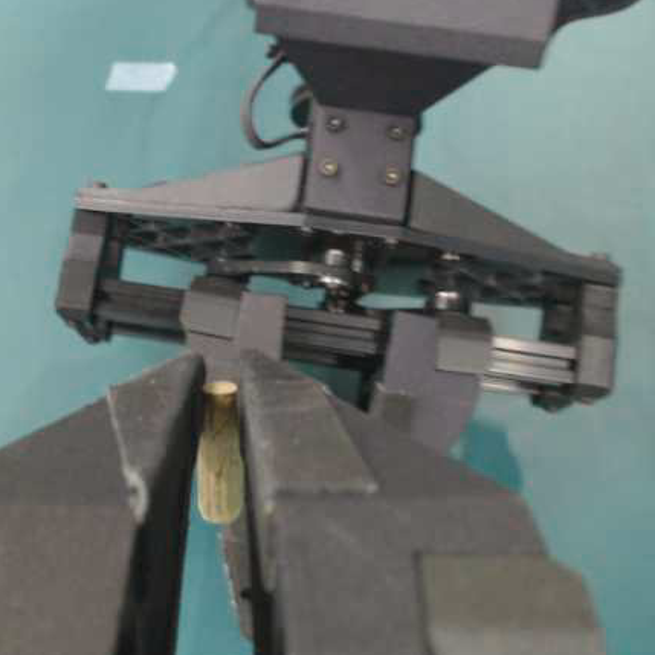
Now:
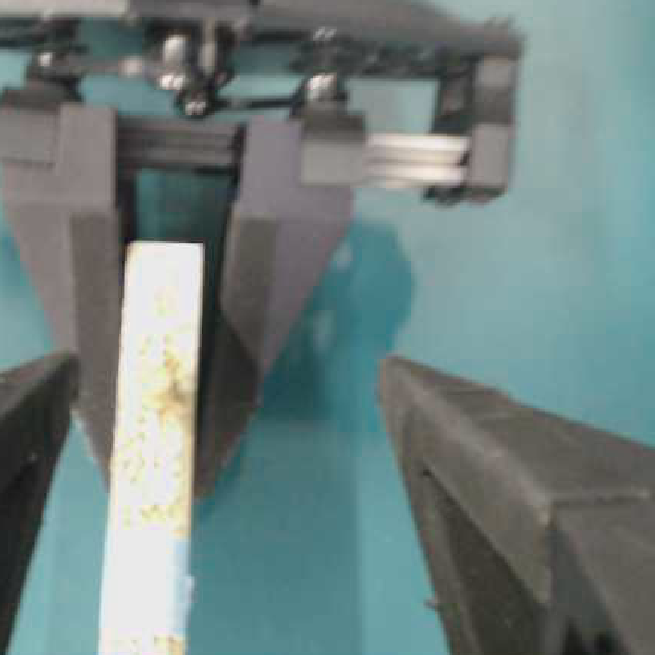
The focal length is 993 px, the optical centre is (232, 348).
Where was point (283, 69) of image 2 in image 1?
[413, 287]
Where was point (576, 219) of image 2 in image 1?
out of view
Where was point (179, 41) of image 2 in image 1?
[337, 253]
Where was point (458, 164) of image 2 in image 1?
[567, 368]
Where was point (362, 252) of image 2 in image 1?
[475, 447]
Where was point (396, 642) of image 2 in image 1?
out of view
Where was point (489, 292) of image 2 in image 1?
[591, 492]
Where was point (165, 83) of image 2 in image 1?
[327, 281]
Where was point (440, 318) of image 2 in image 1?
[546, 511]
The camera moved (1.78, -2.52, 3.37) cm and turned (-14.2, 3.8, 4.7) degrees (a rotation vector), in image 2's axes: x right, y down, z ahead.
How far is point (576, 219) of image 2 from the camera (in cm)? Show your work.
Same point in image 1: out of view, so can't triangulate
Estimated depth ≈ 28.7 cm
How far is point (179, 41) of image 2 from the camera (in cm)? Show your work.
Same point in image 1: (337, 253)
Lens distortion: small
With the camera's turn undone = (337, 253) rotated by (14.2, -3.8, -4.7) degrees = (256, -12)
Parallax in x = 256 - 179 = 77 px
Pixels from centre = 256 - 232 = 24 px
Depth = (focal length × move right - pixels from centre × move ahead) / parallax = (993 × 1.78 - 24 × 3.37) / 77 = (1767.54 - 80.88) / 77 = 1686.66 / 77 = 21.9 cm
